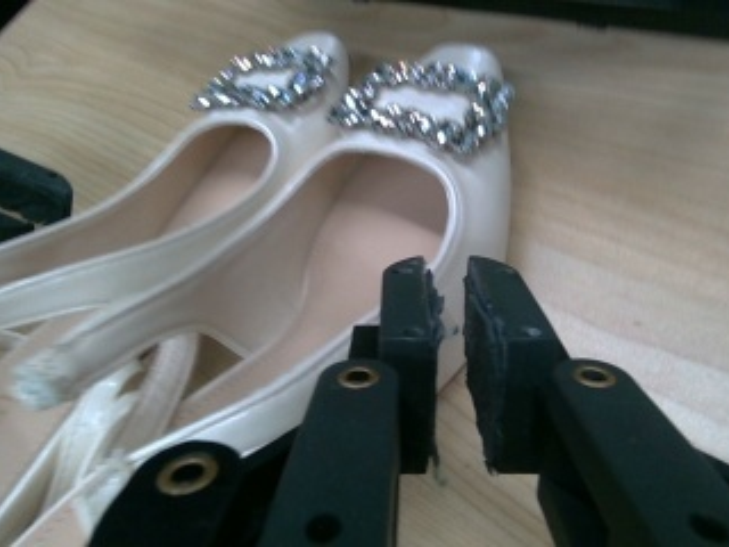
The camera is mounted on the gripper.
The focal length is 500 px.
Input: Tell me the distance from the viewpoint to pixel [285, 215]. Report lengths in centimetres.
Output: 17.7 cm.
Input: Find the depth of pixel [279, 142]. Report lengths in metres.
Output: 0.177 m.
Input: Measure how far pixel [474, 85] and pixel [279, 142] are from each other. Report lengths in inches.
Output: 2.8 in.
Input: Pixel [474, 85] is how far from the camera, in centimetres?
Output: 15.9 cm.
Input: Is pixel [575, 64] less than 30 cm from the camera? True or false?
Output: True.
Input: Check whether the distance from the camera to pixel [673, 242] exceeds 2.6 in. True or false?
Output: True.
